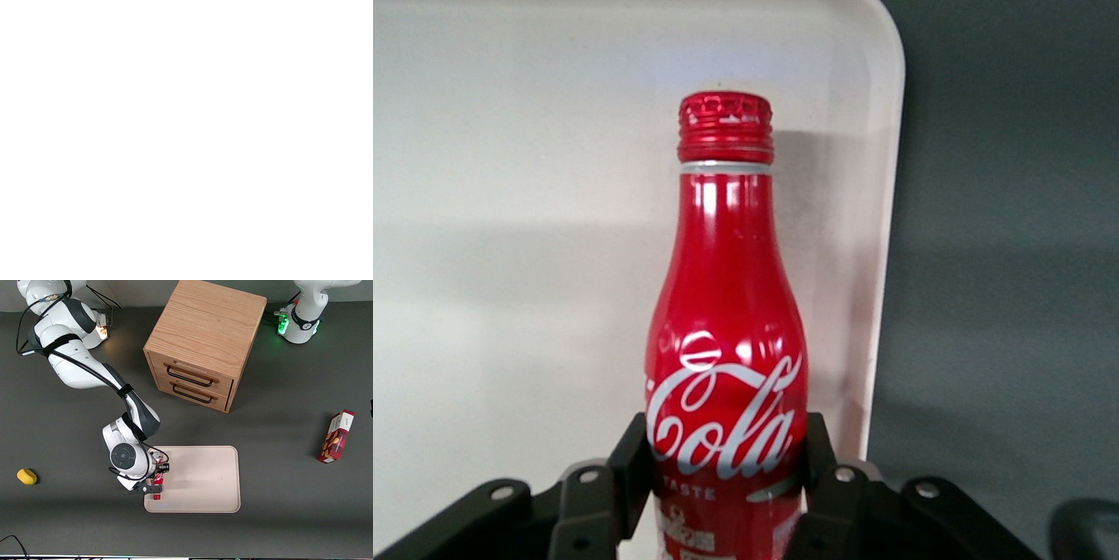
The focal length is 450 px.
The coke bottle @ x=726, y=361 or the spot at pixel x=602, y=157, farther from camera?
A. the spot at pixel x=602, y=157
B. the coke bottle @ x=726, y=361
A. the spot at pixel x=602, y=157

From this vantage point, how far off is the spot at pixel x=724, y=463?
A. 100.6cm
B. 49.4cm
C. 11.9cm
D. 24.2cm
C. 11.9cm

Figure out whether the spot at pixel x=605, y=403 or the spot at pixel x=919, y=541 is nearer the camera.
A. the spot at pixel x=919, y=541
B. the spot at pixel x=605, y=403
A. the spot at pixel x=919, y=541

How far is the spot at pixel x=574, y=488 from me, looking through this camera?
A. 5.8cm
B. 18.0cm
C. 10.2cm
C. 10.2cm

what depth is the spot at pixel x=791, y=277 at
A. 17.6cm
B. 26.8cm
A. 17.6cm

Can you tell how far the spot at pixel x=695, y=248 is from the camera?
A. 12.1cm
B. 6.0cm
A. 12.1cm

